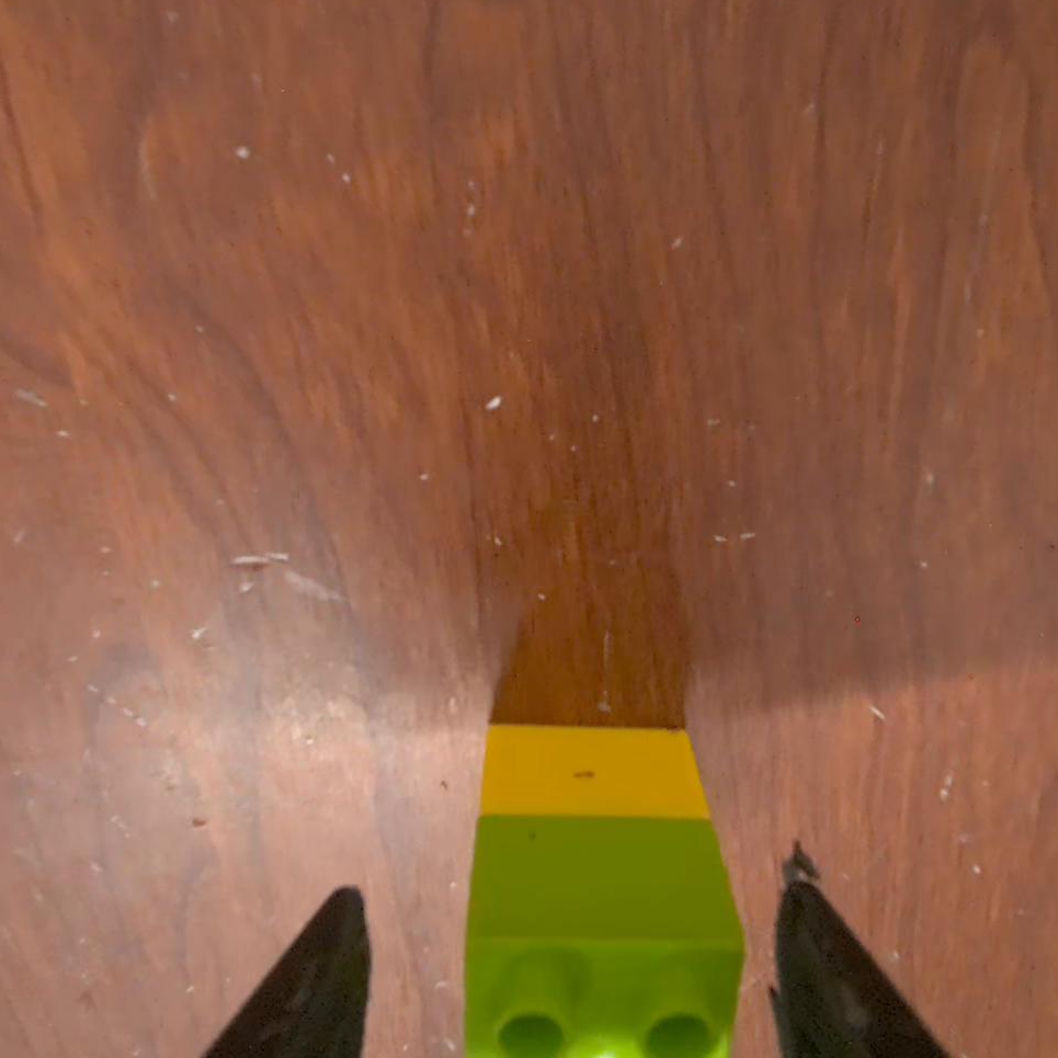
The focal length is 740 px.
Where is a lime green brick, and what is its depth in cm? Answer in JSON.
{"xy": [604, 919], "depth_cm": 8.3}
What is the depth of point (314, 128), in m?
0.088
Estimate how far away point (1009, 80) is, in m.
0.089
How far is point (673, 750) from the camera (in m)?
0.110
